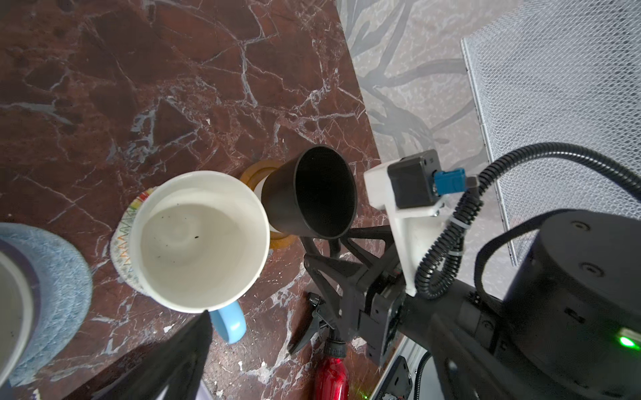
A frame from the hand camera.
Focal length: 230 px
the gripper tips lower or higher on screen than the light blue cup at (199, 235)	lower
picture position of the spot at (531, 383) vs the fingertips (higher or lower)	lower
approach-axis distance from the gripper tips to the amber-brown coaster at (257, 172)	21.0 cm
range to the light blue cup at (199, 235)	23.1 cm
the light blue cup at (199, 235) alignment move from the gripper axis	left 12.1 cm / down 4.7 cm
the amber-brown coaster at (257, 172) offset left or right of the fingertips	left 7.6 cm
